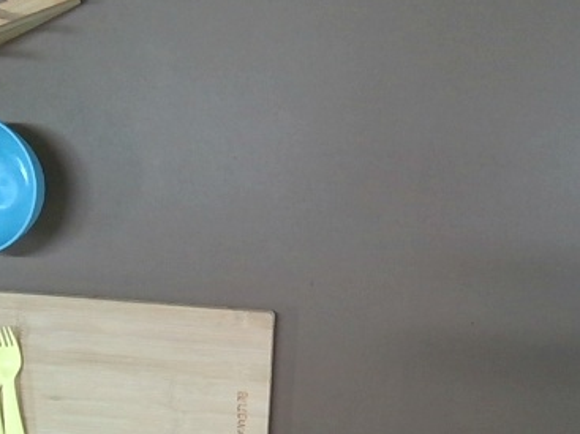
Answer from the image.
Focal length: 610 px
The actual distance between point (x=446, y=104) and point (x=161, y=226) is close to 30.8 cm.
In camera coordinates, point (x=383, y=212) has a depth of 60.9 cm.
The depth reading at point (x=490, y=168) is 59.6 cm.
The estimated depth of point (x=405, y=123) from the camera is 60.3 cm.
